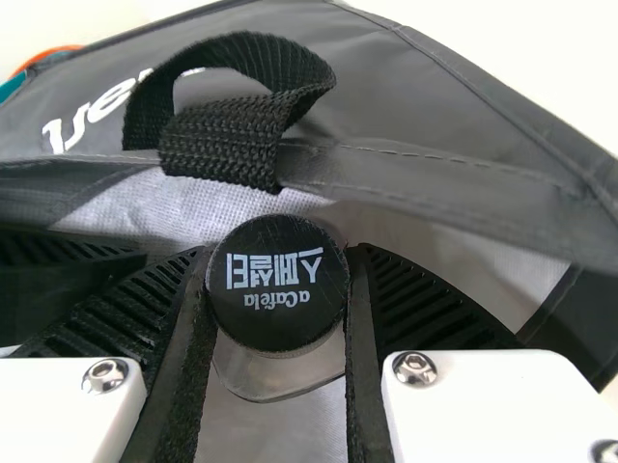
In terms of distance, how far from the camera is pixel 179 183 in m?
0.122

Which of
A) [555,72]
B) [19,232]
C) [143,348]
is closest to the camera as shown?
[143,348]

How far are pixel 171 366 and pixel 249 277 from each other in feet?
0.096

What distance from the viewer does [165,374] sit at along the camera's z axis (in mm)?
71

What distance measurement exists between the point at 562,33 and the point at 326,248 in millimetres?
275

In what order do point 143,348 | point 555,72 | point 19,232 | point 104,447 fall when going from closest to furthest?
1. point 104,447
2. point 143,348
3. point 19,232
4. point 555,72

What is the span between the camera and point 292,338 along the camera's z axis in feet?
0.304

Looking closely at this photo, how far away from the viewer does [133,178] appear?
0.397 feet

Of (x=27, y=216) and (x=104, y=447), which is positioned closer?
(x=104, y=447)

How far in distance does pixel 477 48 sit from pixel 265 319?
31.3cm

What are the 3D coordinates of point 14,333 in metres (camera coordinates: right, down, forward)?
(-0.074, 0.026, 0.094)

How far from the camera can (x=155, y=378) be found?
70 mm

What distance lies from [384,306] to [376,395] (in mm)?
26

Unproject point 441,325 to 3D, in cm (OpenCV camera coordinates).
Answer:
(2.8, 2.0, 7.9)

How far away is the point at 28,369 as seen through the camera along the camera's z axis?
0.213ft

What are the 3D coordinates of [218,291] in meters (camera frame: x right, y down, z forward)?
(-0.023, 0.015, 0.095)

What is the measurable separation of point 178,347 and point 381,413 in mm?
42

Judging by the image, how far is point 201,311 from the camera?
0.299 ft

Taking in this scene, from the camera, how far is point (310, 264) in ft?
0.314

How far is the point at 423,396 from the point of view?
0.060 meters

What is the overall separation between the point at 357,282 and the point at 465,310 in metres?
0.027
